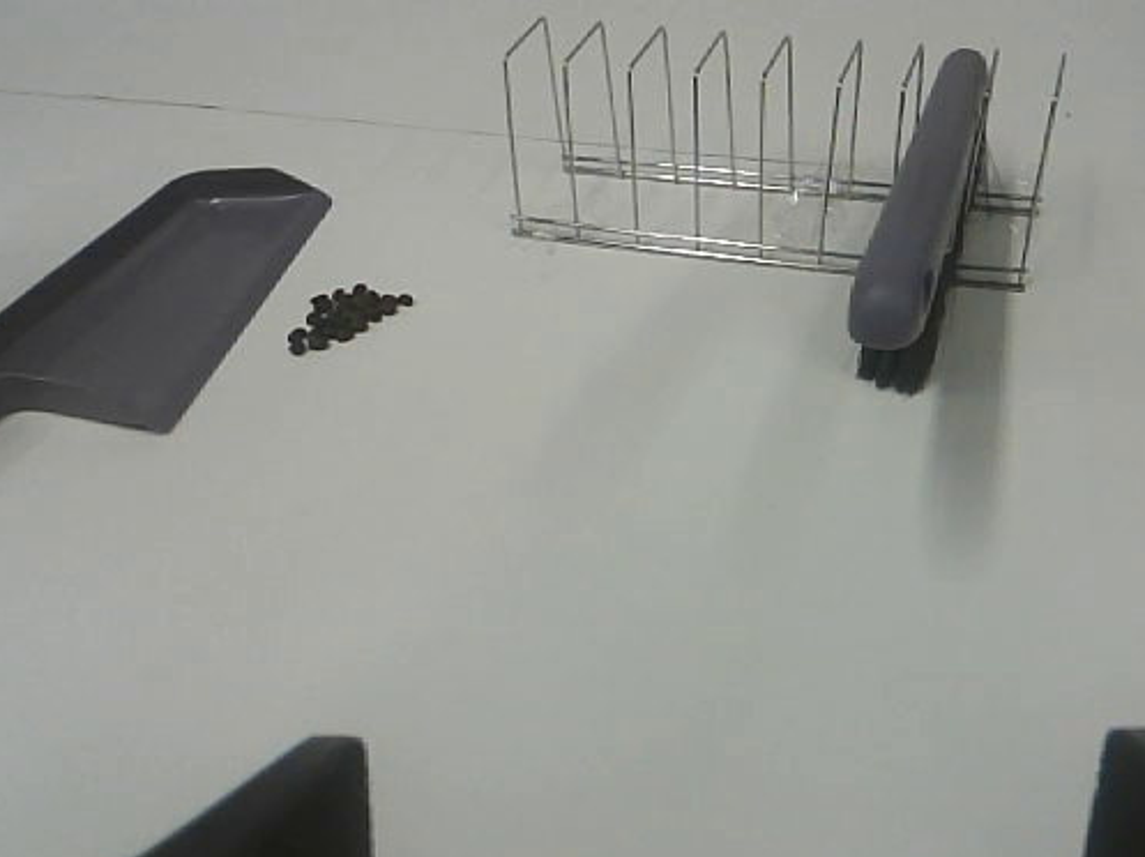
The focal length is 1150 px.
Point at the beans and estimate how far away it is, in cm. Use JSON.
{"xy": [349, 319], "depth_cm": 61.3}
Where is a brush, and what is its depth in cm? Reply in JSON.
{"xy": [922, 220], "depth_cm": 47.7}
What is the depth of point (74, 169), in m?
0.721
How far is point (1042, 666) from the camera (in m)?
0.452
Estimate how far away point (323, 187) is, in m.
0.708
